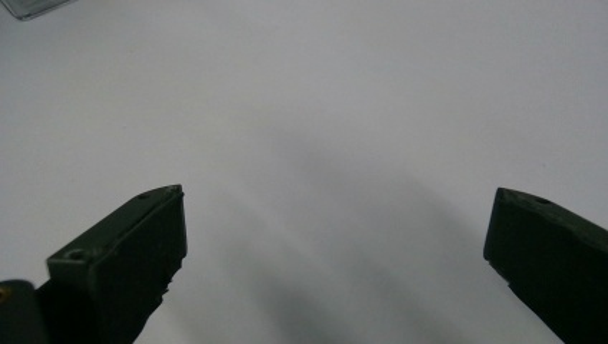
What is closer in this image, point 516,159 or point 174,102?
point 516,159

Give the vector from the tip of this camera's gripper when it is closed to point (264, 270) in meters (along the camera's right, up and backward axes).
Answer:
(-0.025, -0.035, -0.019)

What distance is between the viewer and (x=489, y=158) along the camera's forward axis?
156mm

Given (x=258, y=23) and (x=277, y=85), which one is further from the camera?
(x=258, y=23)

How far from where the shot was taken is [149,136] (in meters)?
0.174

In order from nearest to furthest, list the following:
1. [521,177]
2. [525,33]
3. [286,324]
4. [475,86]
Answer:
[286,324] < [521,177] < [475,86] < [525,33]

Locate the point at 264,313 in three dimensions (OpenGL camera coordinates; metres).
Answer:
(-0.015, -0.055, -0.122)

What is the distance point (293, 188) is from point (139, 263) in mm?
91

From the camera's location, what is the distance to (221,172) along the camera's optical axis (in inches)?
6.26

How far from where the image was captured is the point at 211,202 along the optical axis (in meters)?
0.150

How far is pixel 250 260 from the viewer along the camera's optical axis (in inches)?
5.25

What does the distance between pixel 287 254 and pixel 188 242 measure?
45 millimetres

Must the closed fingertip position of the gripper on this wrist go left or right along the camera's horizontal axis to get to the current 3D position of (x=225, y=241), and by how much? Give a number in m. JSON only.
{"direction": "left", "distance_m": 0.043}

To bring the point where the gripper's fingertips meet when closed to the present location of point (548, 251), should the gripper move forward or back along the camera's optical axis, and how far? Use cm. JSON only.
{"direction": "back", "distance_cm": 4.2}

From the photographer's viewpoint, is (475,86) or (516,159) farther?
(475,86)

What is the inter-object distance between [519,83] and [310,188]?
14.3 cm

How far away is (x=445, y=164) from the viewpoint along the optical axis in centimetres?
15.6

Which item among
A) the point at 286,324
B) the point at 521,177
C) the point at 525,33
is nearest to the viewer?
the point at 286,324

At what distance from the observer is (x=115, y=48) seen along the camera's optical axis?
0.727 feet

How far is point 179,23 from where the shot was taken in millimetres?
235

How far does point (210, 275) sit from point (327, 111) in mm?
106

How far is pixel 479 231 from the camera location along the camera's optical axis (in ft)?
0.445

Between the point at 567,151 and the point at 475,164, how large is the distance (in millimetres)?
48

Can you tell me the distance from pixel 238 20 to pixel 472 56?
16.6 cm

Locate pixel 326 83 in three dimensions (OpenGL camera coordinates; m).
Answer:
(0.014, 0.054, -0.191)

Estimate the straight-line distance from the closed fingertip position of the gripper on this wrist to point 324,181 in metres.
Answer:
0.041

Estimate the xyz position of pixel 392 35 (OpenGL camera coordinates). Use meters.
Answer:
(0.061, 0.095, -0.216)
